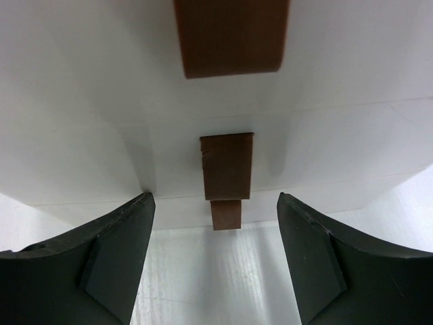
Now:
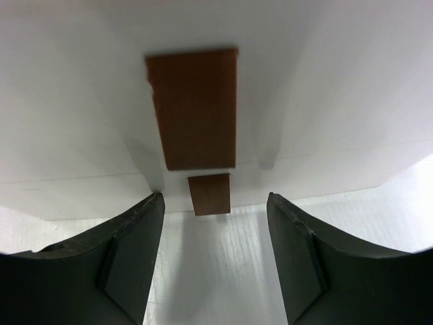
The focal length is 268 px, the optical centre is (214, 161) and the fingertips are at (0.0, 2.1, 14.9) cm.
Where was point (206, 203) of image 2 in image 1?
[223, 221]
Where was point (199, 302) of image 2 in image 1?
[214, 301]
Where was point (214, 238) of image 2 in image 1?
[226, 249]
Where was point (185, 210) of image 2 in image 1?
[204, 226]
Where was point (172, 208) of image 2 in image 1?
[194, 224]
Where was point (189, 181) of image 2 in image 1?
[211, 203]
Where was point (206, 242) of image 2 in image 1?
[220, 251]
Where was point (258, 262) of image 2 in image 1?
[263, 269]
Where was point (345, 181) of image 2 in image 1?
[335, 202]
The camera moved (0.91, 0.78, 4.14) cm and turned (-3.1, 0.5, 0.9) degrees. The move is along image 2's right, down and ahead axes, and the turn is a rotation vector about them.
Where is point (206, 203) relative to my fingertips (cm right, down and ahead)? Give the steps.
Same point in image 1: (223, 221)
Lens distortion: small
Corrected for the turn = (223, 221) rotated by (3.1, -0.5, -0.9) degrees = (221, 206)
Disparity in x = 221 - 206 = 15 px
Pixels from centre = 221 - 214 = 7 px
Depth = (focal length * move right - pixels from centre * move ahead) / disparity = (268 * 0.91 - 7 * 4.14) / 15 = (243.88 - 28.98) / 15 = 214.9 / 15 = 14.3 cm
Right of the camera = (x - centre x) * depth / focal length = (206 - 214) * 14.3 / 268 = -0.4 cm
Down from the camera = (y - centre y) * depth / focal length = (203 - 161) * 14.3 / 268 = 2.2 cm
Offset = (right, down, depth) - fingertips = (-0.4, 2.2, 14.3) - (0.0, 2.1, 14.9) = (-0.4, 0.1, -0.6) cm
Between the fingers? yes
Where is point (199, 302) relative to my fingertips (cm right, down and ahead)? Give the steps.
Same point in image 1: (214, 301)
Lens distortion: small
Corrected for the turn = (214, 301) rotated by (3.1, -0.5, -0.9) degrees = (214, 283)
Disparity in y = 283 - 302 = -19 px
Pixels from centre = 283 - 161 = 122 px
Depth = (focal length * move down - pixels from centre * move ahead) / disparity = (268 * 0.78 - 122 * 4.14) / (-19) = (209.04 - 505.08) / (-19) = -296.04 / (-19) = 15.6 cm
Right of the camera = (x - centre x) * depth / focal length = (199 - 214) * 15.6 / 268 = -0.9 cm
Down from the camera = (y - centre y) * depth / focal length = (302 - 161) * 15.6 / 268 = 8.2 cm
Offset = (right, down, depth) - fingertips = (-0.9, 8.2, 15.6) - (0.0, 2.1, 14.9) = (-0.9, 6.1, 0.7) cm
Between the fingers? no
